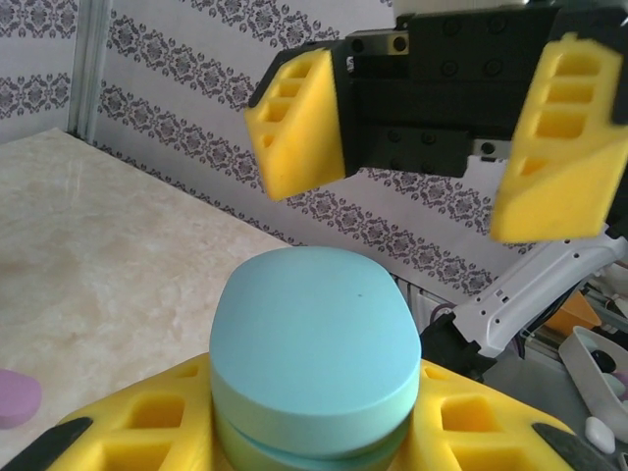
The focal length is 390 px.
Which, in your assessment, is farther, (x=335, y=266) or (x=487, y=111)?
(x=487, y=111)

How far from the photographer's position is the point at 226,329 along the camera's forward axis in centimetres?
7.3

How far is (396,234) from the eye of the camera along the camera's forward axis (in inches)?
31.05

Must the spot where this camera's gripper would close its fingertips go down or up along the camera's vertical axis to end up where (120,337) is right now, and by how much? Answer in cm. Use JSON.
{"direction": "down", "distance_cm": 8.2}

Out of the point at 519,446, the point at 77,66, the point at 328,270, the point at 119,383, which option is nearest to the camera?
the point at 519,446

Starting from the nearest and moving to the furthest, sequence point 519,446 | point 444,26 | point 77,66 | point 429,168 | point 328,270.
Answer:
1. point 519,446
2. point 328,270
3. point 444,26
4. point 429,168
5. point 77,66

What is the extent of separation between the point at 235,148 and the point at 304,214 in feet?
0.639

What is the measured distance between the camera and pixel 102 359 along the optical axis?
0.421 meters

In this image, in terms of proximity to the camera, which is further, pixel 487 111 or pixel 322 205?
pixel 322 205

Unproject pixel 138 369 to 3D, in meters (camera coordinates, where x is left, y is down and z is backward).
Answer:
(0.189, 0.147, -0.430)

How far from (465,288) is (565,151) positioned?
0.774m

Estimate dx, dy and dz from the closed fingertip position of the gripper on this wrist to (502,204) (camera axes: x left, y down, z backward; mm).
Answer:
(-48, -43, -2)

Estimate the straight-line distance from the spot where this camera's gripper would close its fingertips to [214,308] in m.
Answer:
0.478

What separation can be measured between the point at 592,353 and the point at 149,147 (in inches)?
40.99

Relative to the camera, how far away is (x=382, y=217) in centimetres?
77.9

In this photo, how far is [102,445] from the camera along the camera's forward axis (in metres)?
0.063

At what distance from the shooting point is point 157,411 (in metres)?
0.072

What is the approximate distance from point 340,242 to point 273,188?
0.693 m

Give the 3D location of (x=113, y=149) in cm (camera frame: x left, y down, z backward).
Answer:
(42.3, -19.4, -83.6)

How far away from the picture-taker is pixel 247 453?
0.066m

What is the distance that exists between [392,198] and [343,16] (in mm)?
332

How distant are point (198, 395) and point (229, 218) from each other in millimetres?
691

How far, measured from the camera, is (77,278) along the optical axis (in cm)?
49.3

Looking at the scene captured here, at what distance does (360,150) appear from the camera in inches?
7.75

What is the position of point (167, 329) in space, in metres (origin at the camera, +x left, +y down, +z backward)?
(0.178, 0.115, -0.488)

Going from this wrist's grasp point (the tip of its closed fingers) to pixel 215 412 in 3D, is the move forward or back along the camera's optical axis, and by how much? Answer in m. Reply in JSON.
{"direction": "back", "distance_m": 0.021}

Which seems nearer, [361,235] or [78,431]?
[78,431]
